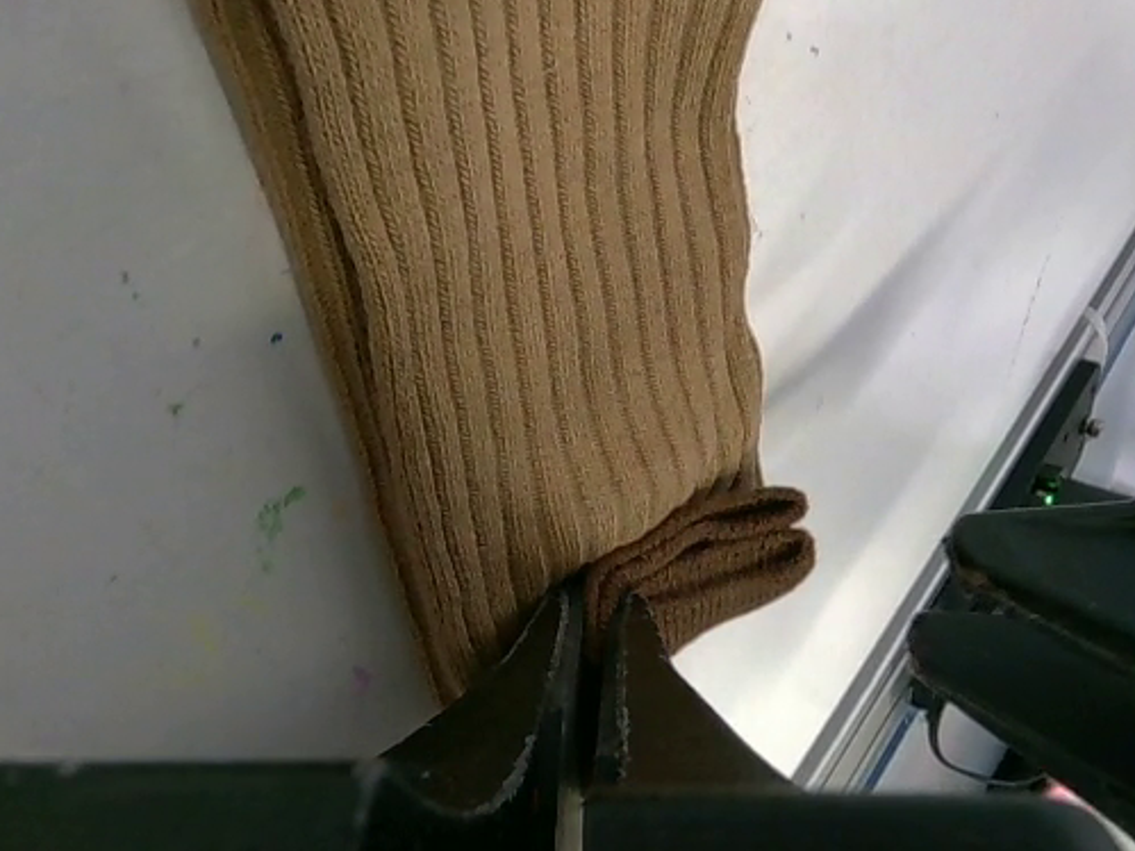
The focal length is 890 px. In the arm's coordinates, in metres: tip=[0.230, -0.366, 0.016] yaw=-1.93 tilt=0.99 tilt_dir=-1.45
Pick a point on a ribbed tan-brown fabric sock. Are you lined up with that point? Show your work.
Ribbed tan-brown fabric sock: pixel (492, 133)
Going straight down, the gripper lands at: (563, 589)
Error right in the picture ≈ -0.016 m
Error up in the picture ≈ 0.075 m
Picture right, in the arm's axes = (cos(yaw), sin(yaw)) = (cos(-1.93), sin(-1.93)) = (-0.352, -0.936)
Picture up, in the arm's axes = (-sin(yaw), cos(yaw)) = (0.936, -0.352)
Move = error right * picture right + error up * picture up = -0.016 * (-0.352, -0.936) + 0.075 * (0.936, -0.352) = (0.076, -0.011) m
New position = tip + move = (0.230, -0.366) + (0.076, -0.011) = (0.306, -0.377) m
Length of the move = sqrt(0.076^2 + (-0.011)^2) = 0.077 m
Lined up (within 0.02 m)? 0.077 >= 0.02, so no
